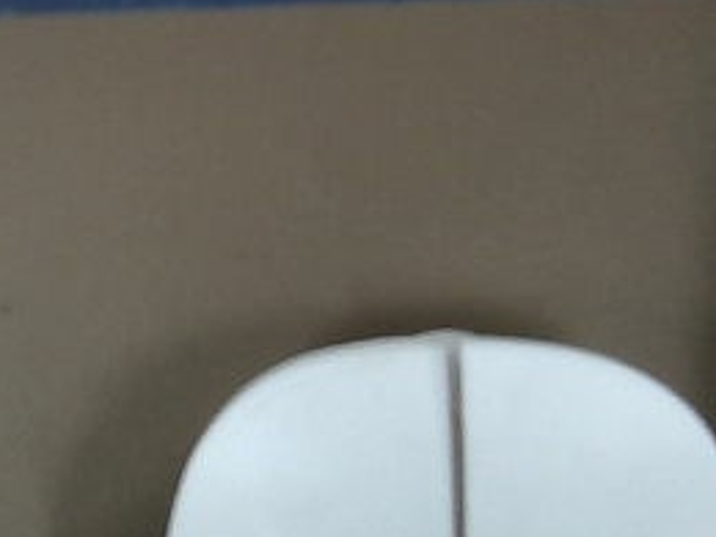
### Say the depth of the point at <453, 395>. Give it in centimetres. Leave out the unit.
12.0

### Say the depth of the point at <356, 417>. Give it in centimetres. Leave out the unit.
11.9

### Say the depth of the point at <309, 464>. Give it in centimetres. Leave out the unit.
11.9

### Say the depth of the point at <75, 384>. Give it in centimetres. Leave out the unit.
13.4

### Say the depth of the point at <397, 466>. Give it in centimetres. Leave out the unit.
11.8

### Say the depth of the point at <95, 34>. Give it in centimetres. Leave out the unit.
12.8

